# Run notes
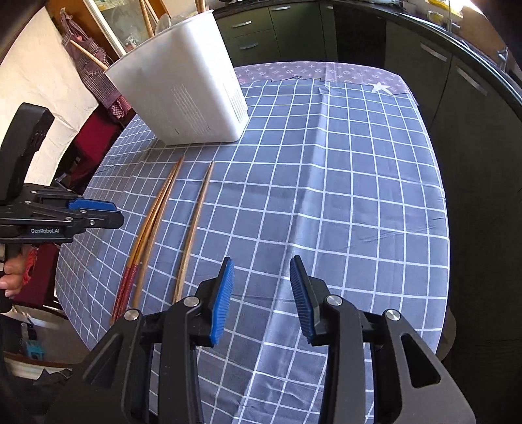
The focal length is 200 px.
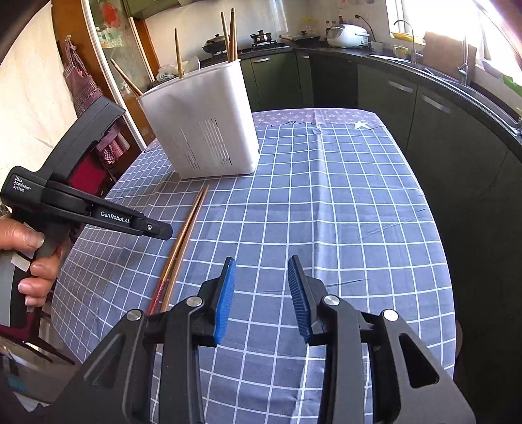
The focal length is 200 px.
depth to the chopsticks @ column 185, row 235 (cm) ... 23.6
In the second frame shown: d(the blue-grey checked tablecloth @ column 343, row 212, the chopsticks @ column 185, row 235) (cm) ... 18.8
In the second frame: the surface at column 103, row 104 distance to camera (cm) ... 10.4
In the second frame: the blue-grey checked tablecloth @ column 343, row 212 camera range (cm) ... 21.2
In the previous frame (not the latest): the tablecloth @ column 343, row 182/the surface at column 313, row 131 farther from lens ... surface at column 313, row 131
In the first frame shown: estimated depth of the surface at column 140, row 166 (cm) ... 27.2
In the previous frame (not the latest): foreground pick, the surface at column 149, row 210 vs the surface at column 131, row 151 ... surface at column 149, row 210
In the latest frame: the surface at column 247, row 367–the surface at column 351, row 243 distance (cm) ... 15.1
